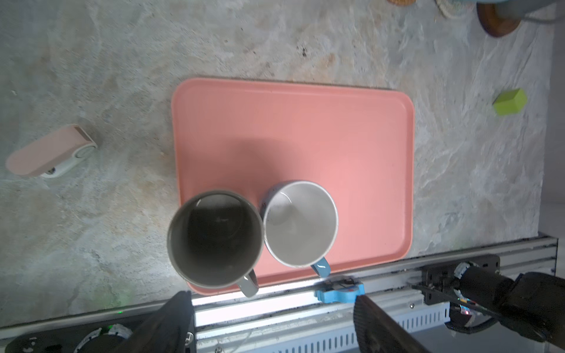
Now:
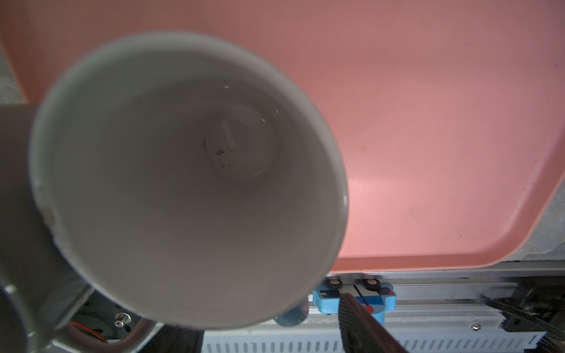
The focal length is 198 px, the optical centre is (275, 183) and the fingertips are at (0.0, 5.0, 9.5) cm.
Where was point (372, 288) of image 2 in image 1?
[350, 283]
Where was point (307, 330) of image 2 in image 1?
[316, 329]
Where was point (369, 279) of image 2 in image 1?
[347, 278]
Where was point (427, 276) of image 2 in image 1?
[376, 273]
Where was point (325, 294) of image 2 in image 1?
[324, 290]
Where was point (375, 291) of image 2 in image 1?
[352, 284]
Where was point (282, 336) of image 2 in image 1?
[300, 339]
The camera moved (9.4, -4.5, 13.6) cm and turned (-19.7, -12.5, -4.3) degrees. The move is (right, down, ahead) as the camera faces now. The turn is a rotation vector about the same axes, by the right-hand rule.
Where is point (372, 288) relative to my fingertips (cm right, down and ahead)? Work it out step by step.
Same point in image 1: (350, 283)
Lens distortion: small
With the camera's turn undone = (350, 283) rotated by (19.7, 12.5, 4.3) degrees = (387, 220)
Disparity in y = 220 − 288 = -68 px
Pixels from centre = 220 − 183 = 37 px
Depth = (focal length × move down − pixels from centre × move ahead) / disparity = (198 × (-4.5) − 37 × 13.6) / (-68) = (-891 − 503.2) / (-68) = -1394.2 / (-68) = 20.5 cm
Right of the camera ≈ 10.1 cm
Down from the camera ≈ 10.1 cm
Offset = (right, down, depth) − fingertips = (10.1, 10.1, 20.5) − (0.0, 5.0, 9.5) = (10.1, 5.1, 11.0) cm
Between the fingers? no
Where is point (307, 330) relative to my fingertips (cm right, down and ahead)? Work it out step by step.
Same point in image 1: (316, 329)
Lens distortion: small
With the camera's turn undone = (316, 329) rotated by (19.7, 12.5, 4.3) degrees = (345, 251)
Disparity in y = 251 − 330 = -79 px
Pixels from centre = 251 − 183 = 68 px
Depth = (focal length × move down − pixels from centre × move ahead) / disparity = (198 × (-4.5) − 68 × 13.6) / (-79) = (-891 − 924.8) / (-79) = -1815.8 / (-79) = 23.0 cm
Right of the camera ≈ 3.8 cm
Down from the camera ≈ 16.0 cm
Offset = (right, down, depth) − fingertips = (3.8, 16.0, 23.0) − (0.0, 5.0, 9.5) = (3.8, 11.0, 13.5) cm
Between the fingers? no
